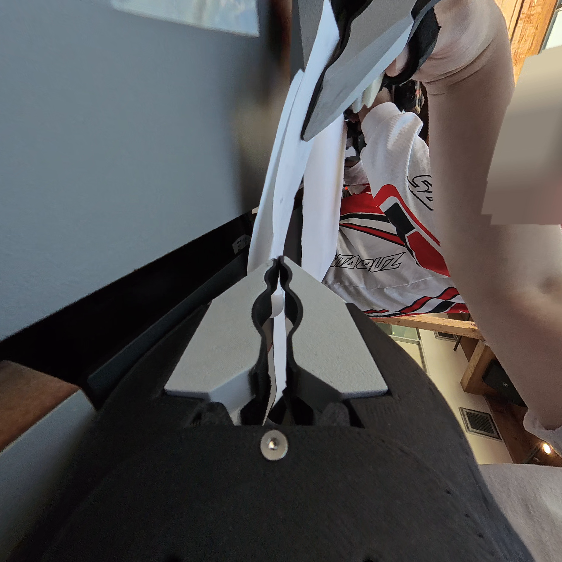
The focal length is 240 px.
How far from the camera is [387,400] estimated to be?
62 mm

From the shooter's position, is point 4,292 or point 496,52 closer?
point 4,292

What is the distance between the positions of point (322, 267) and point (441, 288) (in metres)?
0.35

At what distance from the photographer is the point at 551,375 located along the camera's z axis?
25.8 cm

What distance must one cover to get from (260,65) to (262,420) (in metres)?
0.24

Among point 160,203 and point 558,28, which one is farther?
point 558,28

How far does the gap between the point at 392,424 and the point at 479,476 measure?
0.02 metres

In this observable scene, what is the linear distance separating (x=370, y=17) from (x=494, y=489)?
411mm

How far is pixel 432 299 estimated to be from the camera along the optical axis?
58.6 cm

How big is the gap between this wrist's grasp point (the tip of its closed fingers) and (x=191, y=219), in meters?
0.07

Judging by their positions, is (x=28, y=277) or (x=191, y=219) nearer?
(x=28, y=277)

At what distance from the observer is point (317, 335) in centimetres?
8.1

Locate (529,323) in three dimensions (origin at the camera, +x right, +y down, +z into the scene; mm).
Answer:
(283, 48, 268)

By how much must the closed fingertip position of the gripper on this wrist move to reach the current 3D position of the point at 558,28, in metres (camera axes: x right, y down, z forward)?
(5.505, -4.985, 4.522)

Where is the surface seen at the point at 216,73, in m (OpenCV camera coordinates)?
(-0.026, -0.084, 0.095)

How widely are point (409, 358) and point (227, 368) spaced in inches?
2.21

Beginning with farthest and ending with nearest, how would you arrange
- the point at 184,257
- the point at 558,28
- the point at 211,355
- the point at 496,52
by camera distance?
the point at 558,28, the point at 496,52, the point at 184,257, the point at 211,355

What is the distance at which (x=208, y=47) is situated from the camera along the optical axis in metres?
0.09

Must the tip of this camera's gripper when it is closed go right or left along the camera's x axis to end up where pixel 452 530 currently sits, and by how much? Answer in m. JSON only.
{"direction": "right", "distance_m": 0.029}

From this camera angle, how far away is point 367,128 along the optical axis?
429mm

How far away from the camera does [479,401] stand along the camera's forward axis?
12.888 ft

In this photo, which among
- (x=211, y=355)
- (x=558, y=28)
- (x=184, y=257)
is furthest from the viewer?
(x=558, y=28)

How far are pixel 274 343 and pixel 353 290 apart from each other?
1.514 feet

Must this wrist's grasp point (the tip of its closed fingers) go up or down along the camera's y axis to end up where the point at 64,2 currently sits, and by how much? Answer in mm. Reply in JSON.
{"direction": "up", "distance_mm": 43}

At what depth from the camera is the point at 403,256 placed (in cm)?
55.7

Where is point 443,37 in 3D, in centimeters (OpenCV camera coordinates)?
(11.6, -17.4, 16.8)

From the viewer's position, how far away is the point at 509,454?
10.624ft
